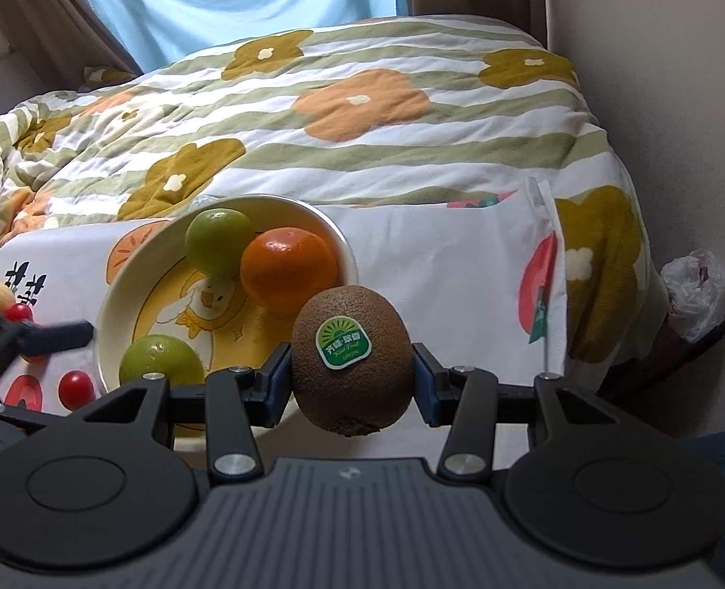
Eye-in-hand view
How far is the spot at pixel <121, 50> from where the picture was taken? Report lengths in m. 1.245 meters
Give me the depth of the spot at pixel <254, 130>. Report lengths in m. 0.739 meters
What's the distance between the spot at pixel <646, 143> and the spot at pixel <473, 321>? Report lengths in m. 0.764 meters
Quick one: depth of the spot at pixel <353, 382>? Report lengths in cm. 12.0 centimeters
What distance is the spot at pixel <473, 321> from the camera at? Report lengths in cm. 24.6 centimeters
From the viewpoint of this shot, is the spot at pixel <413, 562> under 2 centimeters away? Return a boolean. false
